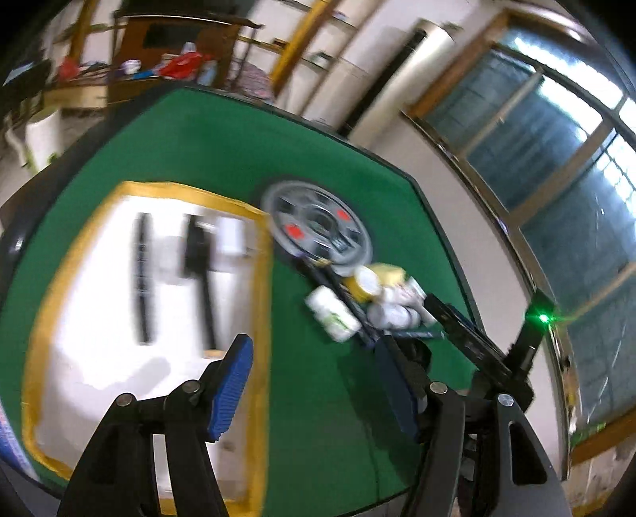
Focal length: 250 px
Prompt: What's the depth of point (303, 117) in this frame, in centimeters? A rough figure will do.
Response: 192 cm.

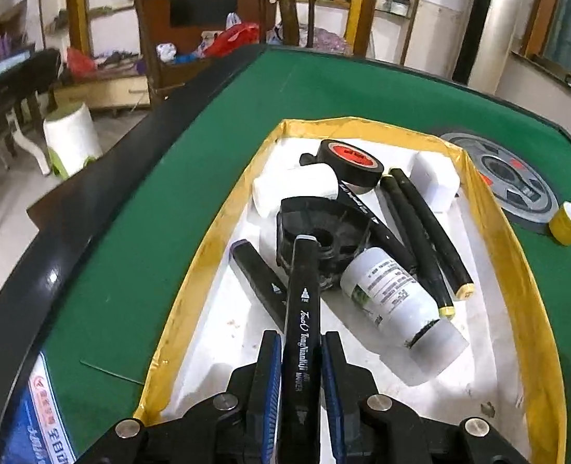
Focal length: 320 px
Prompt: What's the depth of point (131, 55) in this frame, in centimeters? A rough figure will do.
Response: 205 cm.

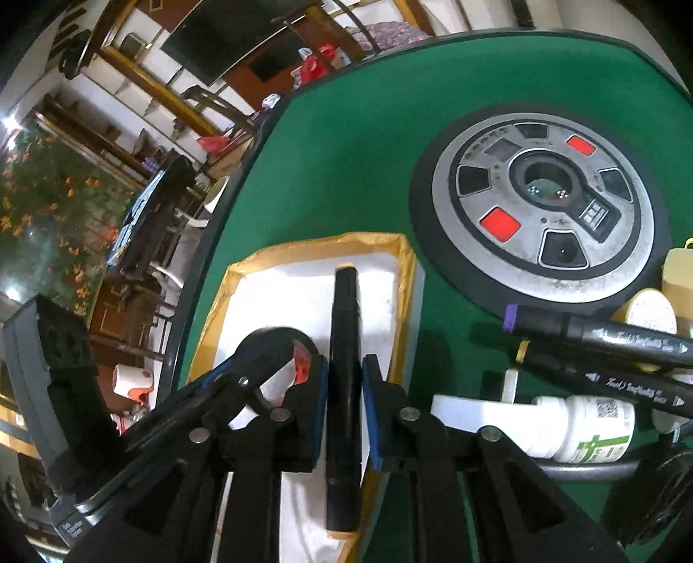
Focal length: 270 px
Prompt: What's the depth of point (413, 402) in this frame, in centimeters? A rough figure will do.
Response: 14 cm.

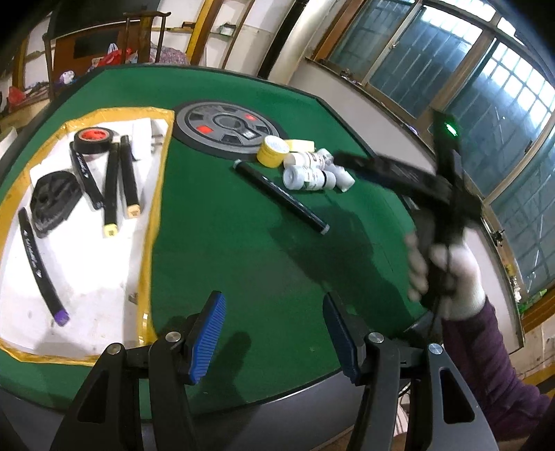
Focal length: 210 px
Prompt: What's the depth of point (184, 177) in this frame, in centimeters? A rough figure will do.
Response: 23 cm.

